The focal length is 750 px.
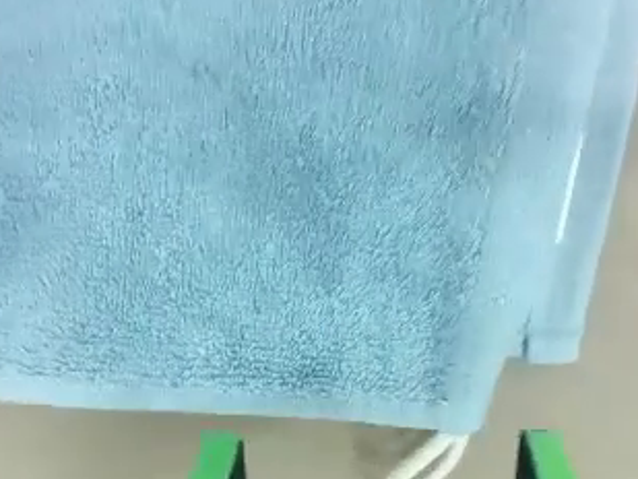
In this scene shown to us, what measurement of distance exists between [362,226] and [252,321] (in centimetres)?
3.8

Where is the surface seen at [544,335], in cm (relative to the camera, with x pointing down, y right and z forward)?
(2.8, 6.6, 21.2)

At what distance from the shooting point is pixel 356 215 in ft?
0.63

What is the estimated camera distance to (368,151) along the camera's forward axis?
0.19m

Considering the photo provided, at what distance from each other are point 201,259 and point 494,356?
0.09 meters

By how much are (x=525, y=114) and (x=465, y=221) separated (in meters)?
0.03

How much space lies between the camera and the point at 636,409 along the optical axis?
0.23 metres

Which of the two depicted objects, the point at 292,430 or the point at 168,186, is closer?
the point at 168,186

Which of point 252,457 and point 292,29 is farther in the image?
point 252,457

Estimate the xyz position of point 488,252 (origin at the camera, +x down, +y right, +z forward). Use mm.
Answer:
(3, 46, 200)

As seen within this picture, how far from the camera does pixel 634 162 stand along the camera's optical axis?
0.656ft

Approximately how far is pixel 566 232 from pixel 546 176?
0.060ft

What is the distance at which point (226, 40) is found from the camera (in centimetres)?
17.3

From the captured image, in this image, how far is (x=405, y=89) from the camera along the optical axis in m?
0.18

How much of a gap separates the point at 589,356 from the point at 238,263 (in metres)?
0.11

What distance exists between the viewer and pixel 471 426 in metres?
0.21

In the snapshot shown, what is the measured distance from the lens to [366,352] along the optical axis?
205mm

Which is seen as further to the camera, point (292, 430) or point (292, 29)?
point (292, 430)

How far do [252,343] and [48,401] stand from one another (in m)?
0.06

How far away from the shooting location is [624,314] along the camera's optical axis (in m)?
0.22

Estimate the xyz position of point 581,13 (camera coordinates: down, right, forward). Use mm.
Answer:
(-60, 68, 182)
